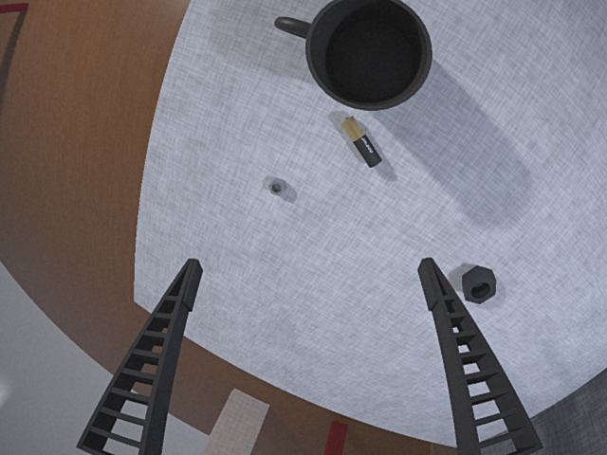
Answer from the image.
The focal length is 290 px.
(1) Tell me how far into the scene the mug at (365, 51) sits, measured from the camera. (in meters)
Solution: 0.214
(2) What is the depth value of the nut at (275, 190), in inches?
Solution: 12.0
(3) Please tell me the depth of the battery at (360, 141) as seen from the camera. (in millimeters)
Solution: 246
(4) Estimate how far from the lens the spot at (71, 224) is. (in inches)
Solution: 64.0
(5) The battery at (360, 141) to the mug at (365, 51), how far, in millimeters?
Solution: 83
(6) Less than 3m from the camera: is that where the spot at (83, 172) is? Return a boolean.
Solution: true
